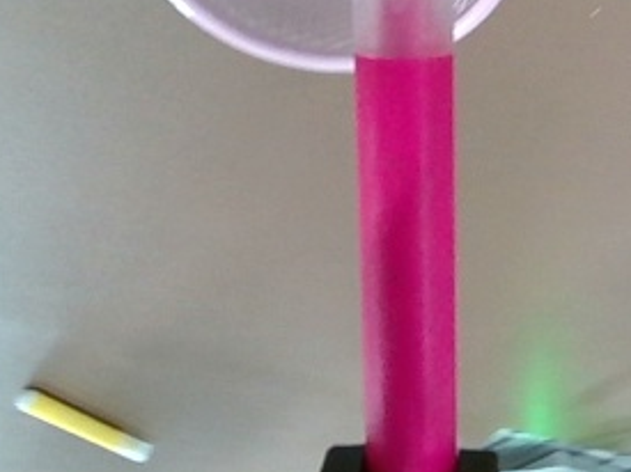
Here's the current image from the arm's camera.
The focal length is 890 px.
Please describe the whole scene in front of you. A bright pink, pen-like cylinder stands upright in the view, with black gripper parts at its lower end and a pale pink-rimmed container behind its top. A yellow stick with whitish ends lies on the plain brownish-grey surface at the lower left. At the lower right there is a green glow and a bit of patterned material.
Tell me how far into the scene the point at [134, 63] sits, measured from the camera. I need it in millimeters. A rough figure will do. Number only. 383
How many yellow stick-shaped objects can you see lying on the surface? There is one yellow stick-shaped object.
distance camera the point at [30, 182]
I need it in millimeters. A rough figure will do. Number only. 462
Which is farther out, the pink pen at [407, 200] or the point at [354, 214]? point at [354, 214]
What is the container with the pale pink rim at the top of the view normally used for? Holding or storing things.
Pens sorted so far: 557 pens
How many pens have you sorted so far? I have sorted 557 pens so far.
